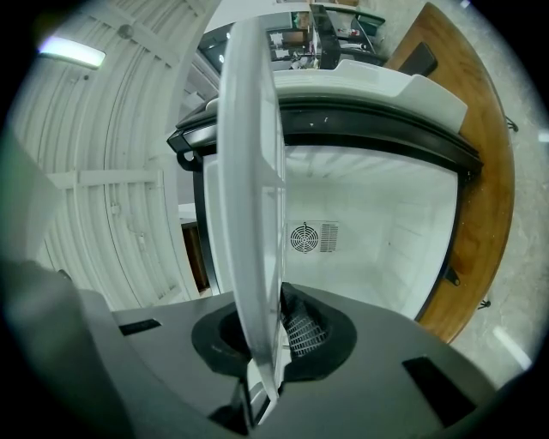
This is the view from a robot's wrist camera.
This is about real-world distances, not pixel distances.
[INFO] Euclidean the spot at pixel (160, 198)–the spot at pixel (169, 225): 0.35 m
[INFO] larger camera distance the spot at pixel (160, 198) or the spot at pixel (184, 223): the spot at pixel (184, 223)
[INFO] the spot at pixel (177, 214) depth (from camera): 1.45 m
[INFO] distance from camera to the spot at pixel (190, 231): 1.74 m
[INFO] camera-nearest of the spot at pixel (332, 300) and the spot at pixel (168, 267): the spot at pixel (332, 300)
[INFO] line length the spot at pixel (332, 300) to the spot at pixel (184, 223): 2.12 m
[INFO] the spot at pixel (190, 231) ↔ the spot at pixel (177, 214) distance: 0.38 m
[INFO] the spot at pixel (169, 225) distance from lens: 1.33 m
